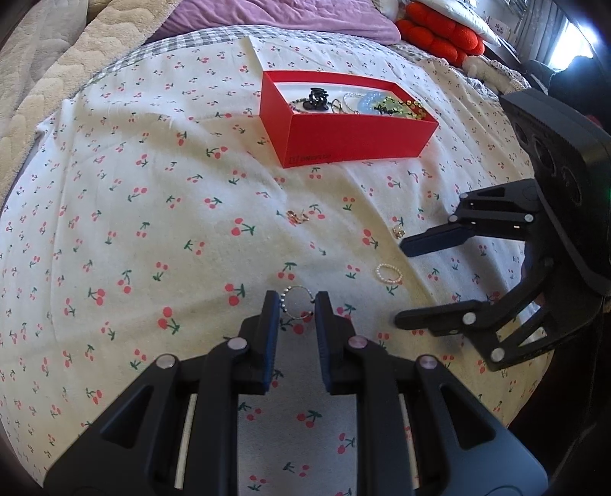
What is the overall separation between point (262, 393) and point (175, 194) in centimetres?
15.4

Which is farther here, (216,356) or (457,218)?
(457,218)

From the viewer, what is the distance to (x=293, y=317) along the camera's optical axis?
132 mm

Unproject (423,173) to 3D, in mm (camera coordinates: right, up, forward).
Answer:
(142, 74, 226)

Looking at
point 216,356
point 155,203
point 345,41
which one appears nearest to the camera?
point 216,356

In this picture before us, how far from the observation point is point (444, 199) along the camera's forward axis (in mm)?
206

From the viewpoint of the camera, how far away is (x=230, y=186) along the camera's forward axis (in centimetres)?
17.2

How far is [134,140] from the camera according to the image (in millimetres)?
186

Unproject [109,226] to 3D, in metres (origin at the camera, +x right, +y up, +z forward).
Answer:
(-0.149, 0.011, 0.145)

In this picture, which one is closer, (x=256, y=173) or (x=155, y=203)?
(x=155, y=203)

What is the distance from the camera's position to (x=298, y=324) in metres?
0.130

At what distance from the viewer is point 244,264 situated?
14.5 centimetres

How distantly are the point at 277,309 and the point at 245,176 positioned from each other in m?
0.116

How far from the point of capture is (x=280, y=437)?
3.78 inches

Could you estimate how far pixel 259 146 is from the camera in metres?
0.205

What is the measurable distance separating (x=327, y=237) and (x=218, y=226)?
7.7 cm

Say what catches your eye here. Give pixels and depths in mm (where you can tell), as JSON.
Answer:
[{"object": "pearl ring", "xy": [388, 274]}, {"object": "box", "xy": [354, 143], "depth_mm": 197}, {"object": "cloth", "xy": [153, 182], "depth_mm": 165}, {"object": "beaded ring", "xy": [297, 303]}, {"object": "earring", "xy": [399, 231], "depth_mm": 183}]

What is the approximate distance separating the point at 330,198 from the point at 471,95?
538 millimetres
